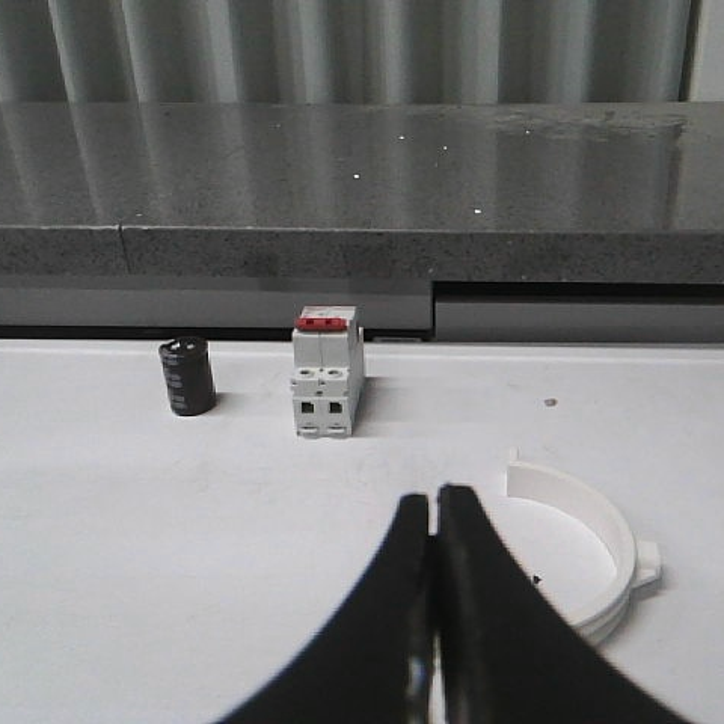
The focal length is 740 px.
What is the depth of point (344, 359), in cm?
46.7
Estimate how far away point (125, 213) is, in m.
0.58
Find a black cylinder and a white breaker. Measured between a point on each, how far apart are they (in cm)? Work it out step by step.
Black cylinder: pixel (184, 355), depth ≈ 47.8 cm
White breaker: pixel (328, 338), depth ≈ 46.1 cm
Gap across the image ≈ 9.5 cm
Depth gap = 47.8 - 46.1 = 1.7 cm
Distance = √(gap across the image² + depth gap²) = √(9.5² + 1.7²) = 9.7 cm
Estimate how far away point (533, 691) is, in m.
0.07
